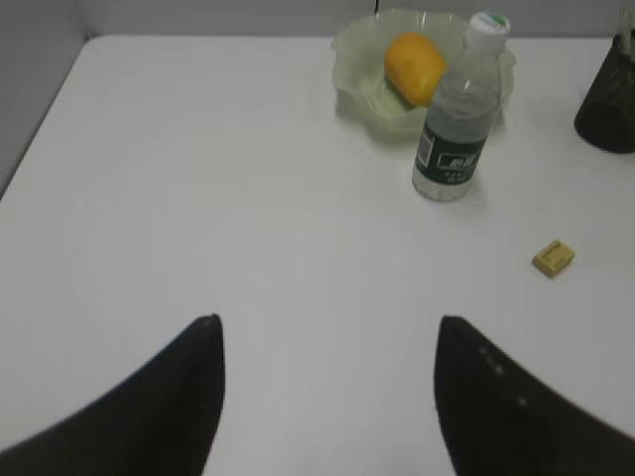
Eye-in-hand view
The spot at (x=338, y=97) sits 60 cm from the camera.
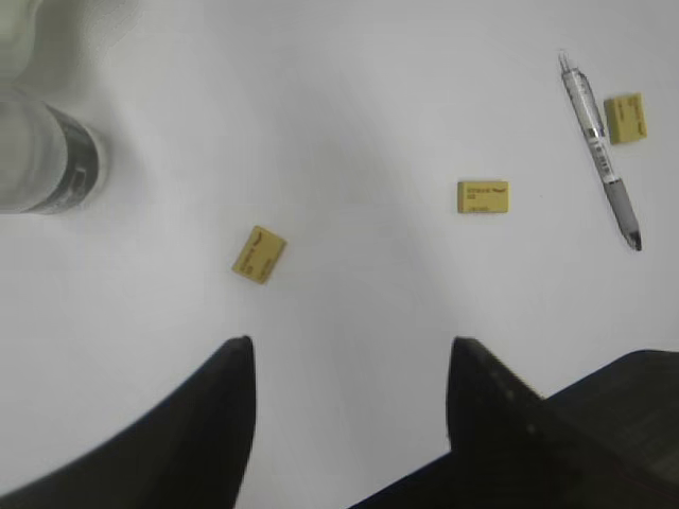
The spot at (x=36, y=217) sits 32 cm from the camera.
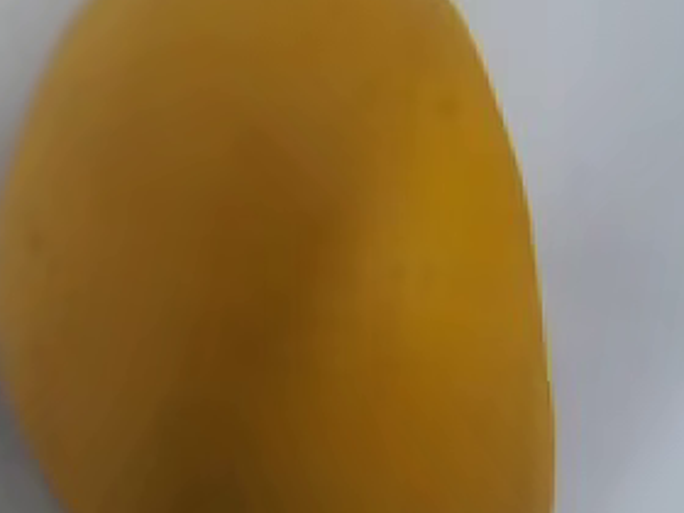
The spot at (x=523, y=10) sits 18 cm from the camera.
